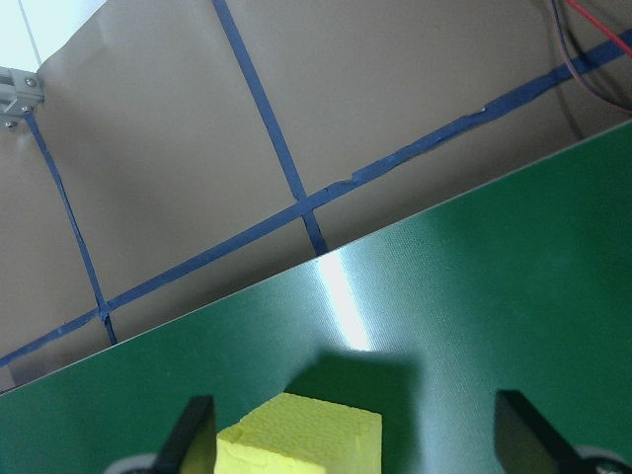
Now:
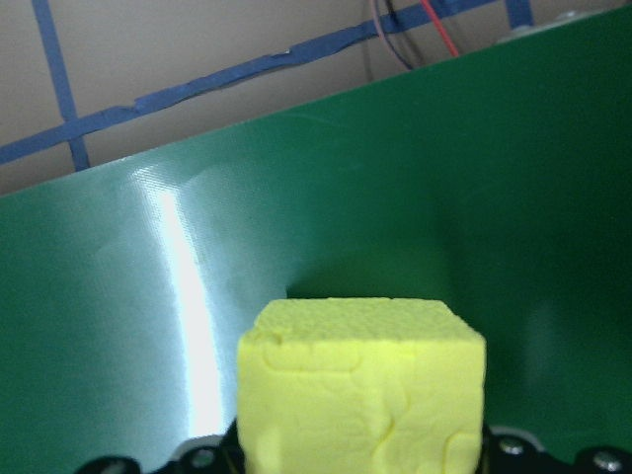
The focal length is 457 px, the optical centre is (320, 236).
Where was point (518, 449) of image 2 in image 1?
on the gripper
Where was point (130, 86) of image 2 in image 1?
[347, 163]
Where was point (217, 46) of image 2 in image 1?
[417, 117]
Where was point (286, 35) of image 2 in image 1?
[480, 95]
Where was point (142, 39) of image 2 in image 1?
[352, 124]
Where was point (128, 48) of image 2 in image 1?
[341, 134]
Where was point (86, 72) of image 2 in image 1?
[309, 159]
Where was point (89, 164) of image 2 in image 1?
[320, 231]
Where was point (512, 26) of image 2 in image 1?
out of view
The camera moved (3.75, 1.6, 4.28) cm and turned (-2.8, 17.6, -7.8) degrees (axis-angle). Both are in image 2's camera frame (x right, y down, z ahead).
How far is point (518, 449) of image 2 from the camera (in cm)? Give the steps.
Match in image 1: it moves with the camera, so can't triangulate
Depth ≈ 10.8 cm
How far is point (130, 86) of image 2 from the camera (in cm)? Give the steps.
Match in image 1: (347, 163)
Lens distortion: small
With the camera's turn undone = (347, 163) rotated by (2.8, -17.6, 7.8) degrees = (216, 132)
Disparity in x = 216 - 130 = 86 px
Pixels from centre = 216 - 320 = -104 px
Depth = (focal length × move right - pixels from centre × move ahead) / disparity = (457 × 3.75 - (-104) × 4.28) / 86 = (1713.75 - (-445.12)) / 86 = 2158.87 / 86 = 25.1 cm
